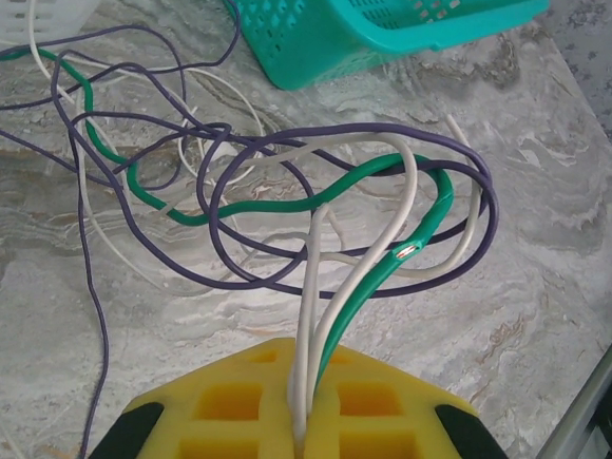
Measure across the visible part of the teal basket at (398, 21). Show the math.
Actual span ≈ 20.7 cm
Endpoints: (242, 21), (529, 21)
Span in the image = 529 − 242 = 287 px
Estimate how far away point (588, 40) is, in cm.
61.7
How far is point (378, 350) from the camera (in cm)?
26.5
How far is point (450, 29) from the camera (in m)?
0.233
